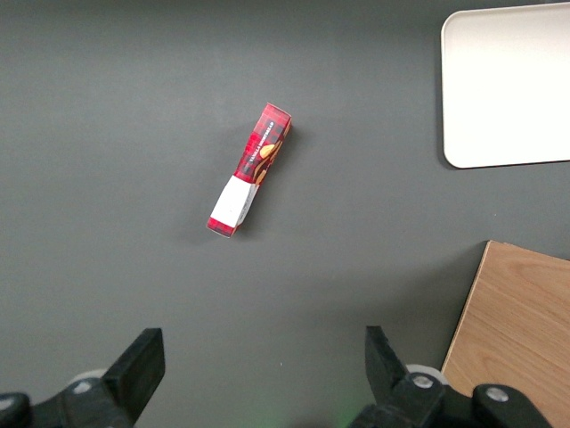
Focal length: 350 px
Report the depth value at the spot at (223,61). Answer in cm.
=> about 59.4 centimeters
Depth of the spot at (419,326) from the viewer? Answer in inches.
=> about 25.3 inches
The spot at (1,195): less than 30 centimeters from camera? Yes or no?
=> no
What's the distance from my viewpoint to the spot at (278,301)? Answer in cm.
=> about 63.4 centimeters
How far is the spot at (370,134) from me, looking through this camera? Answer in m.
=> about 0.611 meters
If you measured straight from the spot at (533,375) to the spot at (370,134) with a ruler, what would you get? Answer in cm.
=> about 43.1 centimeters
